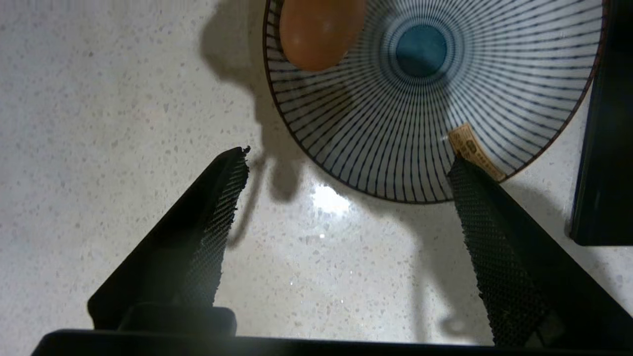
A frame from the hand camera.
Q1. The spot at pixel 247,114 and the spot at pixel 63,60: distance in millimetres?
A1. 130

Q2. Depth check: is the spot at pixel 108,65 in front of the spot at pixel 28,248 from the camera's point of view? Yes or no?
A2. Yes.

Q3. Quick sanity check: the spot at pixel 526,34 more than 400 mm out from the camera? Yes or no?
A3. No.

